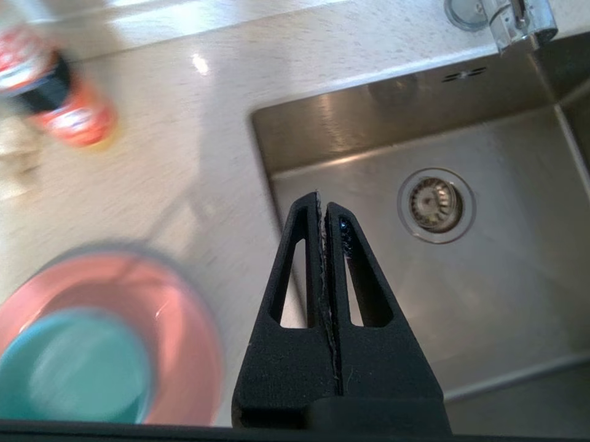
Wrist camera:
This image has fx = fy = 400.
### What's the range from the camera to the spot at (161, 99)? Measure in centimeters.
38.8 cm.

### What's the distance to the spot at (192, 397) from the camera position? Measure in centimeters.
Somewhere near 32.3 cm.

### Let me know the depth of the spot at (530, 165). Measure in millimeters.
648 mm from the camera.

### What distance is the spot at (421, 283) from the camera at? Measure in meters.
Estimated at 0.602 m.

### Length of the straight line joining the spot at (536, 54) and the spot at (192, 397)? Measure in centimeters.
Roughly 52.0 cm in a straight line.

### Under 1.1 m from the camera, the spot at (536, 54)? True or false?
true

